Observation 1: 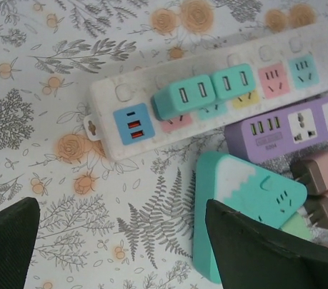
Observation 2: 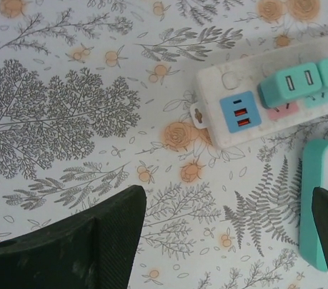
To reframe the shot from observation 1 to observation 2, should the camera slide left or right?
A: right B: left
B
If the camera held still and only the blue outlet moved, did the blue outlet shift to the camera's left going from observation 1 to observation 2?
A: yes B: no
B
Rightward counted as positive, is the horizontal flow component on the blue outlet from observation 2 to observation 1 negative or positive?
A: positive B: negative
B
